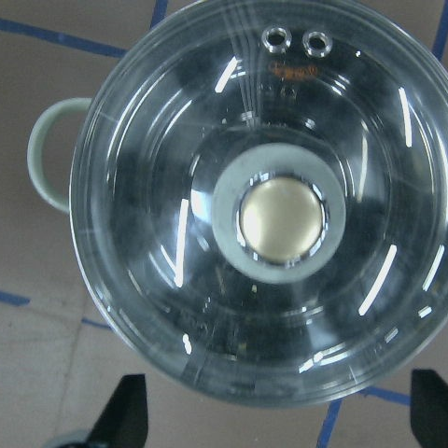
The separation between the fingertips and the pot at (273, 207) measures 7 centimeters.
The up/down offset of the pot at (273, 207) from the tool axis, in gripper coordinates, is 6 centimeters up.
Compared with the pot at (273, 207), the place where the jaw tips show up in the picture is lower.
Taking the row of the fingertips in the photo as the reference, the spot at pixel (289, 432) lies below it.
